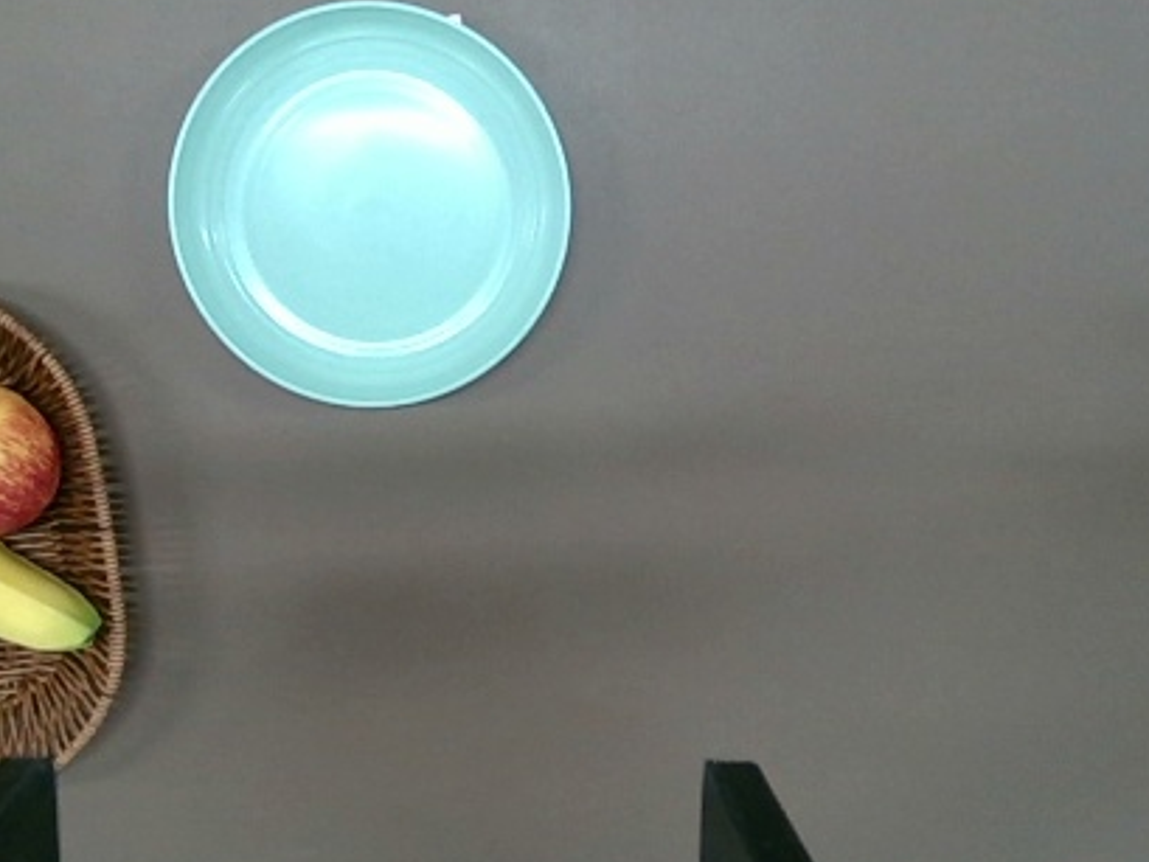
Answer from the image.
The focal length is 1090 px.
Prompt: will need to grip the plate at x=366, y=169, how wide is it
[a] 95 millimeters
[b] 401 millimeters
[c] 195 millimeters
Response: c

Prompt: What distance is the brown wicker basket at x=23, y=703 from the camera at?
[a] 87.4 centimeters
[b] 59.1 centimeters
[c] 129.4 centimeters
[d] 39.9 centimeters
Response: b

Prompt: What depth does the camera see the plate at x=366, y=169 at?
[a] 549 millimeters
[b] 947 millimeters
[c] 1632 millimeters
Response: a

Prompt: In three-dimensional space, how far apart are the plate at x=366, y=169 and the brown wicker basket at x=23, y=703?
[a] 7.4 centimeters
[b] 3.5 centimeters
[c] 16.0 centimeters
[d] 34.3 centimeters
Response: d

